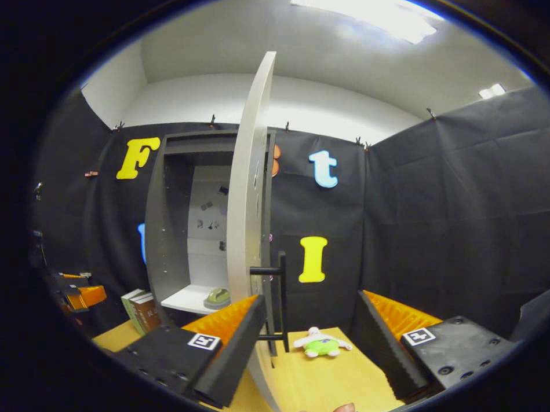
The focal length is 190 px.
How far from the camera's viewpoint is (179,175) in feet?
2.036

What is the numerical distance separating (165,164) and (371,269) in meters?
1.222

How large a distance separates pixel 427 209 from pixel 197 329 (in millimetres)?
1000

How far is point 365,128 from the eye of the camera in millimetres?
1434

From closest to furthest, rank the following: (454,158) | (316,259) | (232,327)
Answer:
(232,327), (454,158), (316,259)

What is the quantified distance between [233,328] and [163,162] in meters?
0.624

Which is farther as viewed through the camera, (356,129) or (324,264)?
(356,129)

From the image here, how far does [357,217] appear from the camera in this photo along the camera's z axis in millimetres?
1146

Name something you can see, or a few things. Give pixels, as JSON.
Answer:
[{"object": "door", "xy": [248, 189]}, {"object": "table", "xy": [329, 380]}]

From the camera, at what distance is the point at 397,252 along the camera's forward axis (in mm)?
823

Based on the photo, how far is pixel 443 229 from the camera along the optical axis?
583 mm

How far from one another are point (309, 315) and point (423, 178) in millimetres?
1150

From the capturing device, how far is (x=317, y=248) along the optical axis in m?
1.069

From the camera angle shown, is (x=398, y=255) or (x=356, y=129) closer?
(x=398, y=255)

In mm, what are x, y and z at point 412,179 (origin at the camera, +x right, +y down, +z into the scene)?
(742, -174, 805)

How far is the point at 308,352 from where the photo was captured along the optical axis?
0.519 metres

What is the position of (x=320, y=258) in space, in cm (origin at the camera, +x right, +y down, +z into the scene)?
(27.0, 36.1, 106.0)

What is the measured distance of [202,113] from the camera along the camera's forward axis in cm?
107.8
